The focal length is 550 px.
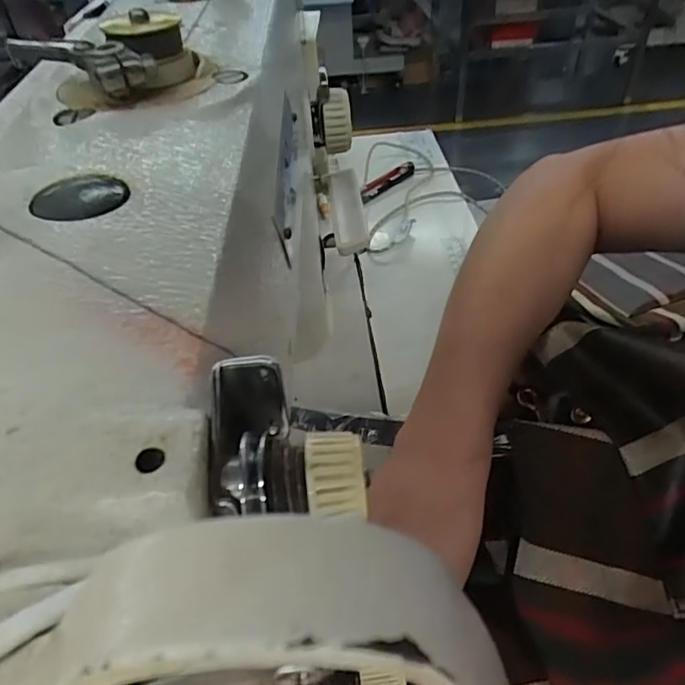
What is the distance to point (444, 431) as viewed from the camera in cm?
23.2

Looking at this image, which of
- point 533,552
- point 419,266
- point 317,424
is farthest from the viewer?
point 419,266

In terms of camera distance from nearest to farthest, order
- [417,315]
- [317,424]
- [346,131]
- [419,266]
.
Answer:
[317,424] < [346,131] < [417,315] < [419,266]

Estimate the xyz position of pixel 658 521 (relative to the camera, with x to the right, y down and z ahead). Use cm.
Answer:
(14.8, 8.4, 25.4)

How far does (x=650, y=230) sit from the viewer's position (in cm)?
30.9

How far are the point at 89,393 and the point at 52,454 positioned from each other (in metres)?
0.011

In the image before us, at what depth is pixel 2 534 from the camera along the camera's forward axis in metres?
0.067

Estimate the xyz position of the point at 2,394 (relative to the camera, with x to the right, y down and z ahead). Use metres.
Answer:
(-0.050, 0.008, 0.082)

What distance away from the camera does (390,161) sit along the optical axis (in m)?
0.597

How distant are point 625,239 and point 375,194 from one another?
0.278 meters

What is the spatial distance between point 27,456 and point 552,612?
21.7cm

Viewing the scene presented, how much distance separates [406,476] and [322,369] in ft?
0.556

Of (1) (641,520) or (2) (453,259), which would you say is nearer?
(1) (641,520)

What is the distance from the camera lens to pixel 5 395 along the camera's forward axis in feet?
0.270

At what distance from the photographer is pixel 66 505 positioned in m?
0.070

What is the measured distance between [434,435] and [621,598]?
11.0cm

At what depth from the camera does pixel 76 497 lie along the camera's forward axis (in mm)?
71

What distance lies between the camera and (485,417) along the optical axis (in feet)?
0.770

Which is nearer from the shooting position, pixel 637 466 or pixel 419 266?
pixel 637 466

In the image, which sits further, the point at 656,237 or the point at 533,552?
the point at 656,237

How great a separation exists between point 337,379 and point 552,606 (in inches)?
7.66

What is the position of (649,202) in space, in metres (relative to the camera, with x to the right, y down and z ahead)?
(0.170, -0.077, 0.302)

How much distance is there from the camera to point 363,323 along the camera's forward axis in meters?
0.415
